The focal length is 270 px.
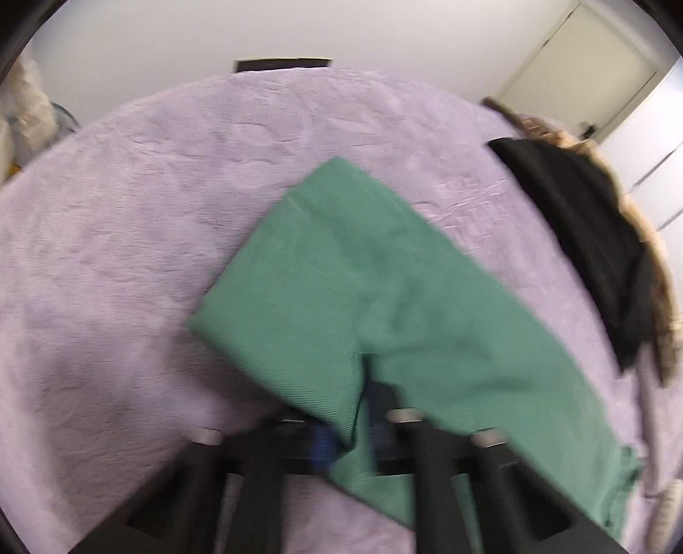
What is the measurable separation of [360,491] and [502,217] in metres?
0.25

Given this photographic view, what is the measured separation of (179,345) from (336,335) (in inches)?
2.37

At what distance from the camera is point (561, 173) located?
0.30m

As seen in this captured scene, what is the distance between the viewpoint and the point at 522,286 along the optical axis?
192 millimetres

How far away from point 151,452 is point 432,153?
273 mm

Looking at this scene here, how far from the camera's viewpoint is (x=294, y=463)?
62 millimetres

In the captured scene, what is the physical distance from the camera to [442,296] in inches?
5.09

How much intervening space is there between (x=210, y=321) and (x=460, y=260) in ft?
0.44

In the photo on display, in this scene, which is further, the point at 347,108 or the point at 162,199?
the point at 347,108

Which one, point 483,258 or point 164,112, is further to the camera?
point 483,258

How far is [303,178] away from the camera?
138 mm

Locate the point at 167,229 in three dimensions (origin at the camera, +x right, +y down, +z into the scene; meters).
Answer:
(-0.077, -0.022, 0.099)

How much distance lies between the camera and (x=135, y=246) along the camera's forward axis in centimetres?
9.0

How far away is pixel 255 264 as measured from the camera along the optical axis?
0.10 meters

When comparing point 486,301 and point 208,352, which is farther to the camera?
point 486,301

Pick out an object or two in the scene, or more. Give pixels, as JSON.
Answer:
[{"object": "pale door", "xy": [579, 65]}]

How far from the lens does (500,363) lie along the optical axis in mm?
127

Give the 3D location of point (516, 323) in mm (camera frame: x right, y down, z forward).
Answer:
(115, 29, 147)
